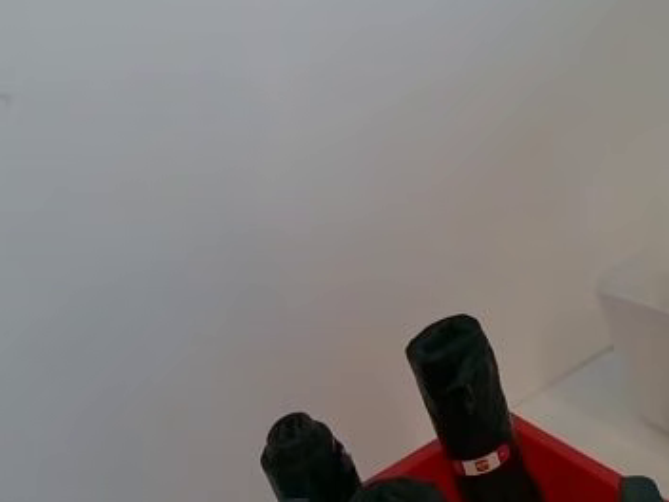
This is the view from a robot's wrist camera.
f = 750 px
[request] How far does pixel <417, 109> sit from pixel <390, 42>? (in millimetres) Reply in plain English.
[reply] Somewhere around 50 millimeters.
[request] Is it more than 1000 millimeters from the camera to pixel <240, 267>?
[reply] No
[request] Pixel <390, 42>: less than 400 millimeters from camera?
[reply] No
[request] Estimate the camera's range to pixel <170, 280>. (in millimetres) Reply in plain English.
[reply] Its depth is about 493 millimeters.
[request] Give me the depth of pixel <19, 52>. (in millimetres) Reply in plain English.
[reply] Around 447 millimeters.
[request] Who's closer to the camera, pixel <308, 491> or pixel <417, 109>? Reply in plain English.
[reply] Going with pixel <308, 491>.
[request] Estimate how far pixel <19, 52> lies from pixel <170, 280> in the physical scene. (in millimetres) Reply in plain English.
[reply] The distance is about 156 millimeters.
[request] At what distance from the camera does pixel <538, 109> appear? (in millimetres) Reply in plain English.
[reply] Roughly 576 millimeters.
